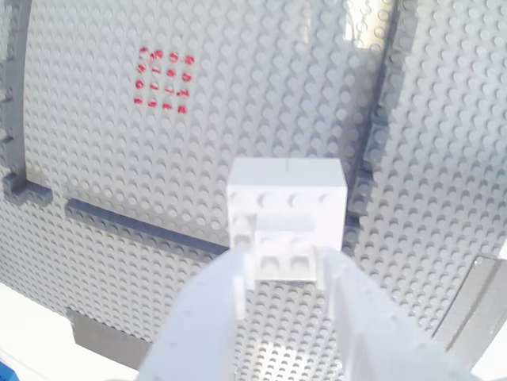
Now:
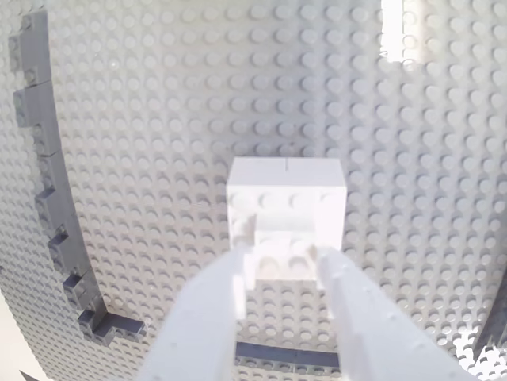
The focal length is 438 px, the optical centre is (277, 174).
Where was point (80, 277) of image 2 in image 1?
[12, 138]
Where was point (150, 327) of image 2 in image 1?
[55, 194]
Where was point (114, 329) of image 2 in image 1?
[28, 191]
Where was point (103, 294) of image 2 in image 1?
[26, 160]
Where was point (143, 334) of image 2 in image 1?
[50, 199]
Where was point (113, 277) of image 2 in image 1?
[38, 142]
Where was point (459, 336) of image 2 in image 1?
hidden
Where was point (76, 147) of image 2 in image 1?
[38, 29]
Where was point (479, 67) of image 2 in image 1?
out of view
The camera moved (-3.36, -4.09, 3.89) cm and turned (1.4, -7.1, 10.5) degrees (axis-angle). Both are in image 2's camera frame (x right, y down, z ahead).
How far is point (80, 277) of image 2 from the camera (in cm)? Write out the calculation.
Match in image 1: (12, 138)
Lens distortion: too large to triangulate
Depth by eye ≈ 19.2 cm
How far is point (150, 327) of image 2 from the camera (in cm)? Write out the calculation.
Match in image 1: (55, 194)
Lens distortion: too large to triangulate
Depth by eye ≈ 20.9 cm
